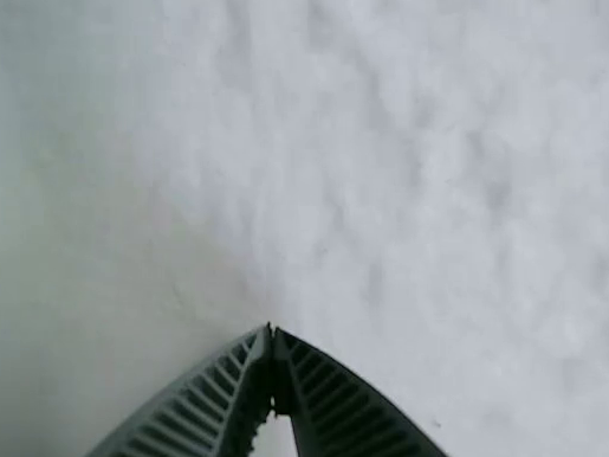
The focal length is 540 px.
Prompt: So how far is point x=525, y=26 from point x=20, y=227 (inches)? Leave out the unit.
Response: 4.9

Prompt: please estimate depth for point x=45, y=132
Give it in inches. Leave out the unit.
Response: 5.1

Prompt: Does point x=49, y=96 fall at a range of less than 3 inches from the camera? (Y/N)
Response: N

Prompt: Taking depth into account, what's the distance between point x=293, y=168 and point x=520, y=194 (inches)? Leave out the unit.
Response: 1.9

Prompt: How far apart, point to point, are point x=45, y=132 and point x=603, y=274 (inches)? Leave out the unit.
Response: 5.2

Prompt: Does the camera see point x=525, y=26 at a greater distance than point x=20, y=227? (Y/N)
Response: N

